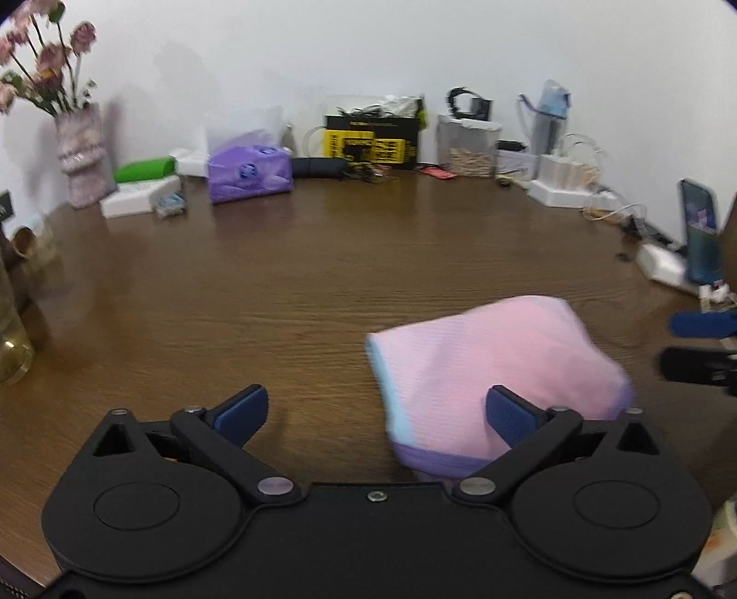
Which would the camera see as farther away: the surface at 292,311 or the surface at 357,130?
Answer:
Of the surface at 292,311 and the surface at 357,130, the one farther from the camera is the surface at 357,130.
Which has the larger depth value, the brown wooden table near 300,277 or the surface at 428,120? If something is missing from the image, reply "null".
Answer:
Out of the brown wooden table near 300,277 and the surface at 428,120, the one further from the camera is the surface at 428,120.
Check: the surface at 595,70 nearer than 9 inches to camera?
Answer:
no
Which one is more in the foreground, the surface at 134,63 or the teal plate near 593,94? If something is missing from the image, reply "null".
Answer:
null
